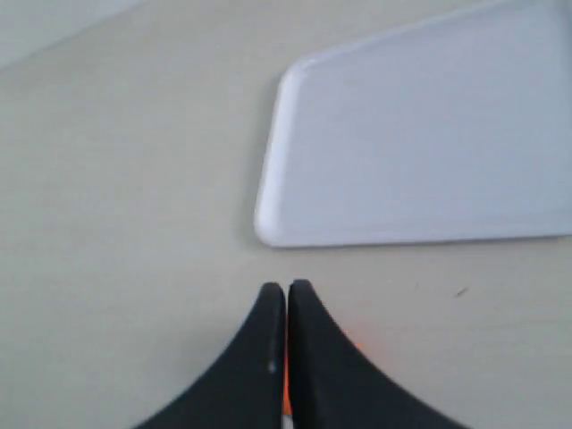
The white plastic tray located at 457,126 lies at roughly 13.0 inches from the camera.
